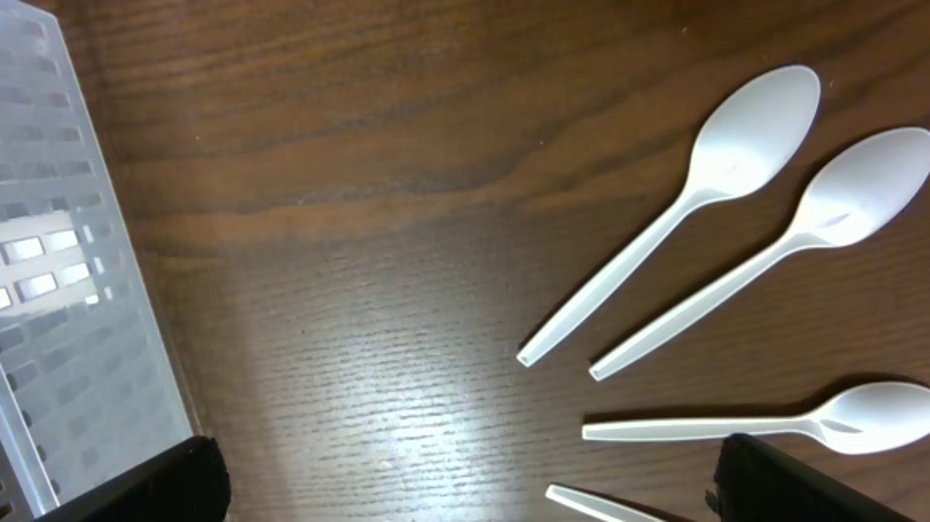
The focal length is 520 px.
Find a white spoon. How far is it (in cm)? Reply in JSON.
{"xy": [752, 134], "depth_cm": 20.8}
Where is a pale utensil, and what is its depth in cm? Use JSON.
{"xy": [885, 415], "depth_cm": 23.8}
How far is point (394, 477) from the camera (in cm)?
26.8
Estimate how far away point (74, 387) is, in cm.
19.4
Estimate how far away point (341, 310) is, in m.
0.245
